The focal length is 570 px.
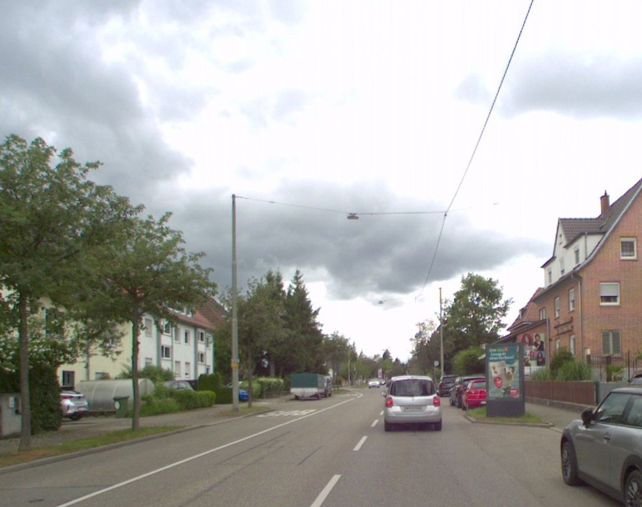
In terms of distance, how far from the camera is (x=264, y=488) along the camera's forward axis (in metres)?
7.55

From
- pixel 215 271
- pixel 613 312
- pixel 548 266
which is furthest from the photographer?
pixel 548 266

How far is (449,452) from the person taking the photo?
10.4 meters

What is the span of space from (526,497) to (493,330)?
58217mm

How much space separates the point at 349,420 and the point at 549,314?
2802 centimetres

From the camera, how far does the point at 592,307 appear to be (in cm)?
3430

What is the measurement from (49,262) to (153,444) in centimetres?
495

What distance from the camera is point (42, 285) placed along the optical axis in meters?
12.6

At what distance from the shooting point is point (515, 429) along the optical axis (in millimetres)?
14899

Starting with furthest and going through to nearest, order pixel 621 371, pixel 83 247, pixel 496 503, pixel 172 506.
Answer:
pixel 621 371
pixel 83 247
pixel 172 506
pixel 496 503

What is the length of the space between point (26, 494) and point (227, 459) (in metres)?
3.72

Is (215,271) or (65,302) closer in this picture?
(65,302)

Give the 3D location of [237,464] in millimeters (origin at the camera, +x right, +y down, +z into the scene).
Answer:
(-1464, 3721, 9997)

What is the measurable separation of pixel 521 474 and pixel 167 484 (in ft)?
17.3

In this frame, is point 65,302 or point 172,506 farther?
point 65,302

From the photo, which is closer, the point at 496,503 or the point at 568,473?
the point at 496,503

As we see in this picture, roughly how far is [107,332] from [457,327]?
4840 cm

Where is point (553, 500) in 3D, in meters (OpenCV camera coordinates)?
(2.80, 2.89, 6.12)

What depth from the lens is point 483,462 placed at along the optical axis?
9.12 meters

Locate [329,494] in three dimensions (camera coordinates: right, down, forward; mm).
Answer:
(115, 3060, 6993)

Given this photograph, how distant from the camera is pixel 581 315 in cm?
3453

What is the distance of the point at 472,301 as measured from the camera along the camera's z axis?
64.2 meters

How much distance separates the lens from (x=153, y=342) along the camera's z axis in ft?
144
